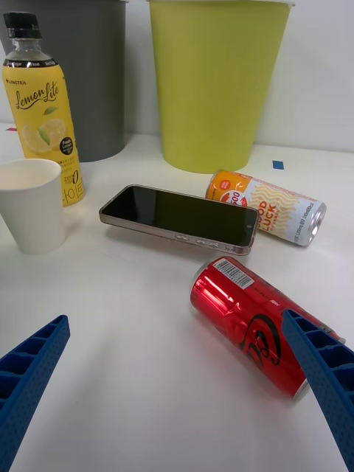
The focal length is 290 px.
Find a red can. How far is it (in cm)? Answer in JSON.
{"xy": [250, 312], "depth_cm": 19.5}
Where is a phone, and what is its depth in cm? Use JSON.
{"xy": [171, 215], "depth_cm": 30.5}
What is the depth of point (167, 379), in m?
0.205
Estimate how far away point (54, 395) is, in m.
0.194
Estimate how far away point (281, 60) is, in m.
0.513
